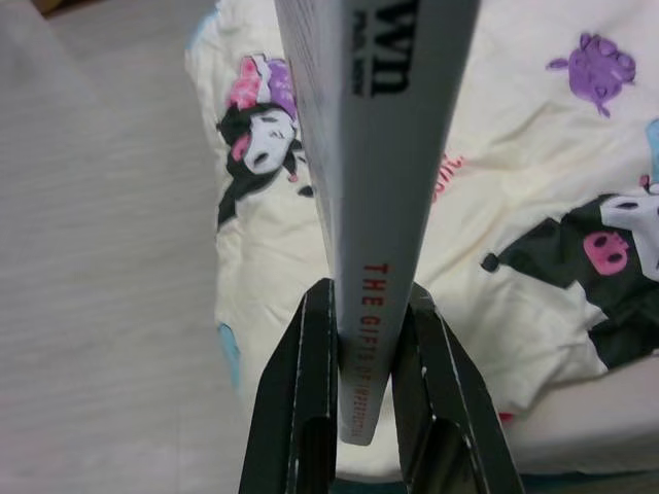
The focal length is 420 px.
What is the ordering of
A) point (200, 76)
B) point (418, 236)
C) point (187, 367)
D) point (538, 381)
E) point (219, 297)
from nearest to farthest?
point (418, 236) < point (538, 381) < point (219, 297) < point (200, 76) < point (187, 367)

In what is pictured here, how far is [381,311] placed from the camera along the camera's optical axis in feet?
0.24

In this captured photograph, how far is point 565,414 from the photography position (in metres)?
0.35

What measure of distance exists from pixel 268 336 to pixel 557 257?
10.55 inches

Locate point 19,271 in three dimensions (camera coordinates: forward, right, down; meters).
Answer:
(0.985, -0.727, 0.060)

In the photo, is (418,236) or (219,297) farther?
(219,297)

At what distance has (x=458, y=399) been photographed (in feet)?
0.22

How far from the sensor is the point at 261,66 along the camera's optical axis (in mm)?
551

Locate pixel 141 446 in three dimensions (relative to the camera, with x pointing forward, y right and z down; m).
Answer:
(0.784, -0.353, 0.373)

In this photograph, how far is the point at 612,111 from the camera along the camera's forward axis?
46.2 centimetres

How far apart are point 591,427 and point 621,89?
368mm

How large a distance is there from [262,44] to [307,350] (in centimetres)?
58.1

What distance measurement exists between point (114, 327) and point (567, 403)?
0.84 m

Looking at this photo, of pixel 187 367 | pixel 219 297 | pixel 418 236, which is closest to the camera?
pixel 418 236

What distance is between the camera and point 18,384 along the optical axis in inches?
33.58

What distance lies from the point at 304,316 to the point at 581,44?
0.58m

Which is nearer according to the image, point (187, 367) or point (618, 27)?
point (618, 27)

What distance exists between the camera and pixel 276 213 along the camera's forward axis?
445 mm

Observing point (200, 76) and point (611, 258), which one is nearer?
point (611, 258)

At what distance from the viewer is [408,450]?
0.07 m

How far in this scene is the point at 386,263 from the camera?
6.3cm

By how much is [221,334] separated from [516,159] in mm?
368

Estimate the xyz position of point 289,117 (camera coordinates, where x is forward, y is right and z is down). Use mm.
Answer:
(507, -50, -152)
